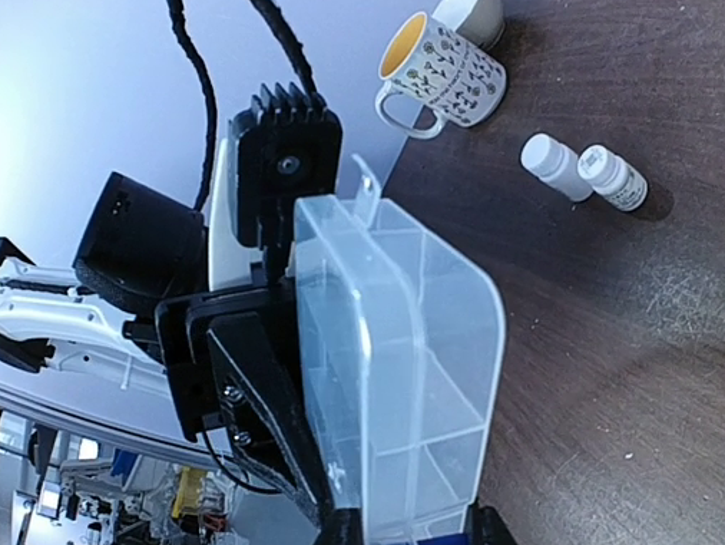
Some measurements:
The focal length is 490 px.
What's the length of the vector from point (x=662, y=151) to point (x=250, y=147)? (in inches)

11.4in

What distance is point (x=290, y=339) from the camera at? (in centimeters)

18.2cm

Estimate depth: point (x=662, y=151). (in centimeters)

29.0cm

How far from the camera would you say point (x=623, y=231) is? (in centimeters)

30.4cm

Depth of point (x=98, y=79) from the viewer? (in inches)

22.4in

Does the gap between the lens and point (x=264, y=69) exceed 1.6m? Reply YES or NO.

NO

